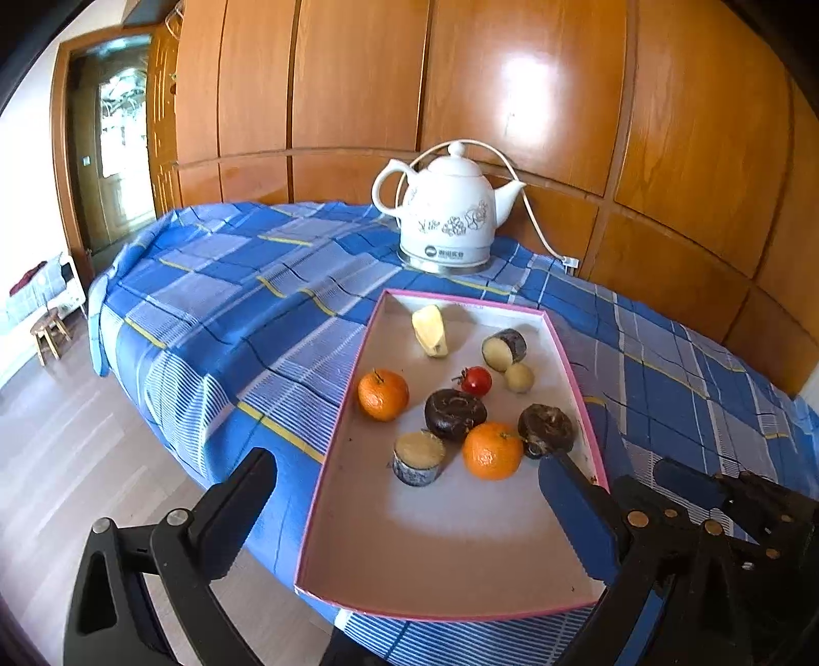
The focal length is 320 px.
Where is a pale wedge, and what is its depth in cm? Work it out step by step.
Position in the image: (430, 330)
Opposite edges: (423, 307), (436, 358)
Span in pixels = sqrt((436 - 423)^2 + (358 - 307)^2) = 53 px
True span: about 5.2 cm
Distance = focal length * true span / span in pixels = 320 * 5.2 / 53 = 31.4 cm
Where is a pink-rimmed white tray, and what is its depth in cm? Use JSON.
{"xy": [335, 460], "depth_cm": 19.7}
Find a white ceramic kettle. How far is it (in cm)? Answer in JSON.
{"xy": [445, 221], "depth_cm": 40.4}
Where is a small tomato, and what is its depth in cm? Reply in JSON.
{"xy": [476, 380], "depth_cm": 25.3}
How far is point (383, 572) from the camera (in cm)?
15.4
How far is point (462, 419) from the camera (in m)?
0.215
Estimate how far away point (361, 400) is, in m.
0.225
